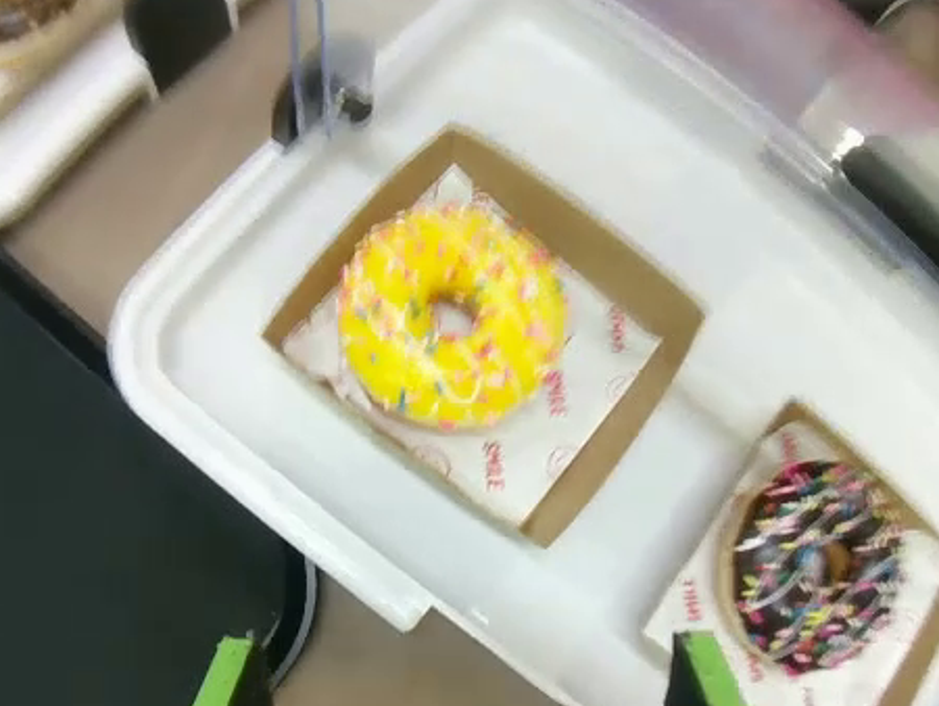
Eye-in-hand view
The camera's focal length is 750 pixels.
**Question:** Between the yellow donut at (460,255) and the white tray at (518,59), what's the distance? Answer in cm.
**Answer:** I get 14cm.

**Question:** Width of the yellow donut please. Answer in cm.
**Answer:** That'd be about 9cm.

**Question:** Need the farther of the yellow donut and the white tray at (518,59) from the camera.
**Answer:** The white tray is the farther one.

